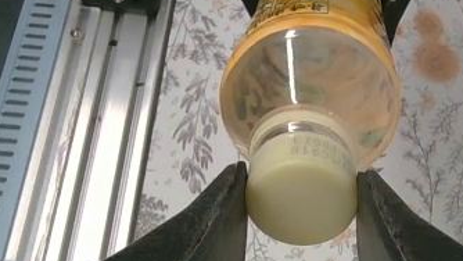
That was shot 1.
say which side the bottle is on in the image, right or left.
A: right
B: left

A: right

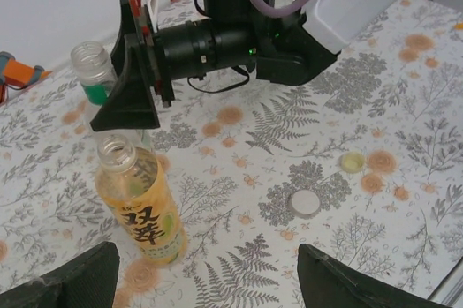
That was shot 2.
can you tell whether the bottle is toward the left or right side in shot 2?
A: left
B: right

A: left

